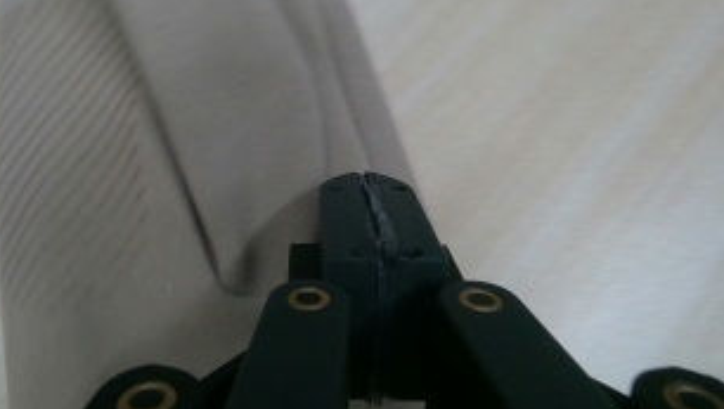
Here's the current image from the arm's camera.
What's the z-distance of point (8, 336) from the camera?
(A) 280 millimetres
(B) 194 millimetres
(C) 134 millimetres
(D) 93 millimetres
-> D
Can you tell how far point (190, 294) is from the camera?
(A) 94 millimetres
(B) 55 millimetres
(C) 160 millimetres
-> A
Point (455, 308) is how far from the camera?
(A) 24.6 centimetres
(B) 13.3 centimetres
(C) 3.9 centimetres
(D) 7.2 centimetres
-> D
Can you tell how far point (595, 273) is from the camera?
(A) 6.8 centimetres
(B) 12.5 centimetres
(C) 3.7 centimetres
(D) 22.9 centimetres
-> B
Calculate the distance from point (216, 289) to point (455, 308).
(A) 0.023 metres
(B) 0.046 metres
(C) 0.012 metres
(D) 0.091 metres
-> B
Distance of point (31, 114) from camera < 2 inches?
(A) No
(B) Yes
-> A
